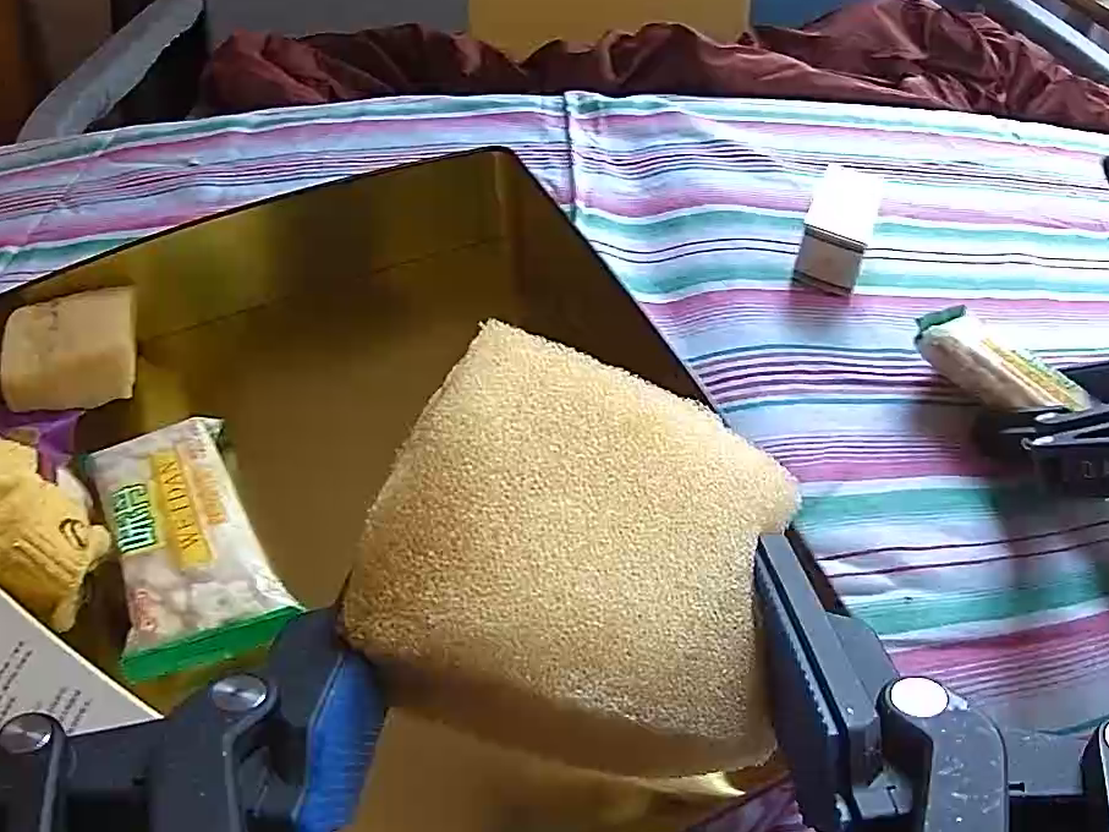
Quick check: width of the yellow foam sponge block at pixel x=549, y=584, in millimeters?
55 mm
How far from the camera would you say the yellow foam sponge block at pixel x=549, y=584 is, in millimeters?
93 mm
